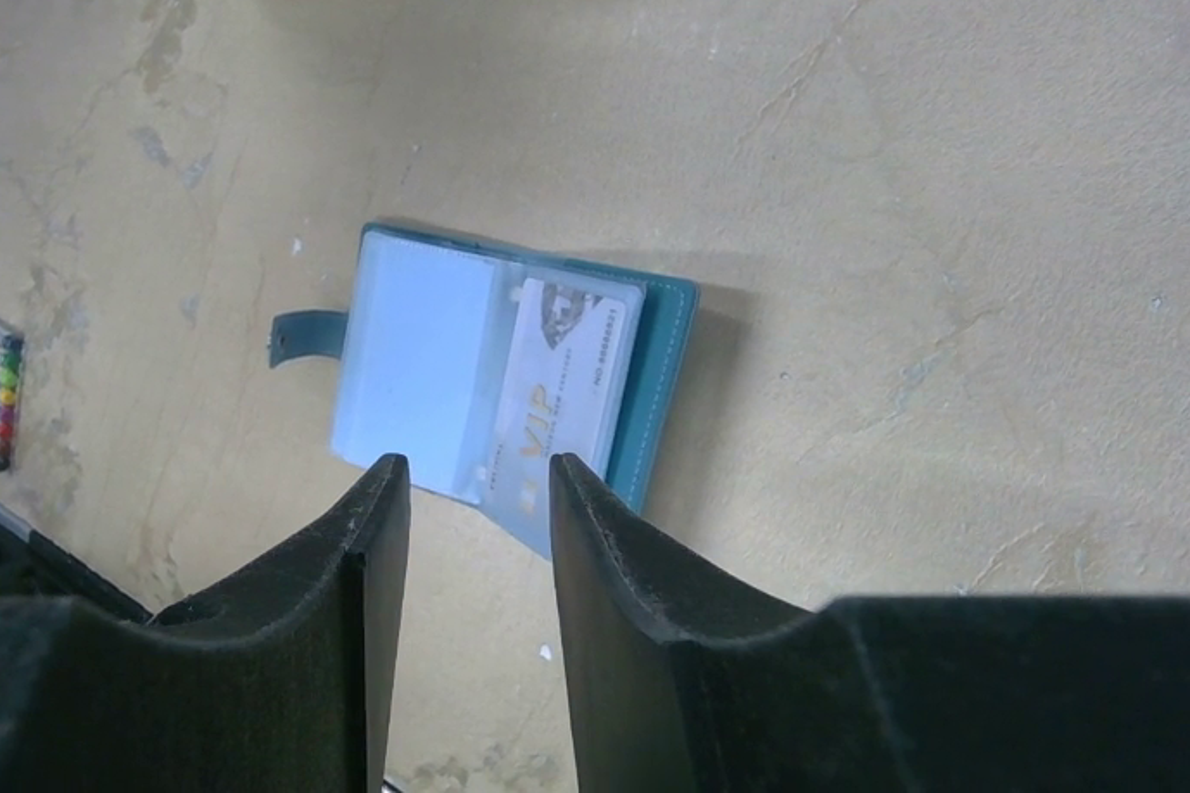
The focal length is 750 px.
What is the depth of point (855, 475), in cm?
22.8
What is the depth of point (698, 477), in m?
0.255
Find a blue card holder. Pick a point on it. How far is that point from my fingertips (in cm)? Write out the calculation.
Where the fingertips would meet: pixel (477, 467), depth ≈ 15.0 cm
Blue card holder: pixel (418, 339), depth ≈ 29.7 cm
Forward = object depth - fingertip depth = 29.7 - 15.0 = 14.7 cm
Right of the fingertips ≈ -2.5 cm
Down from the fingertips ≈ -3.6 cm
Total distance = sqrt(forward^2 + right^2 + down^2) = sqrt(14.7^2 + (-2.5)^2 + (-3.6)^2) = 15.3 cm
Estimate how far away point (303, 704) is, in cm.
6.1
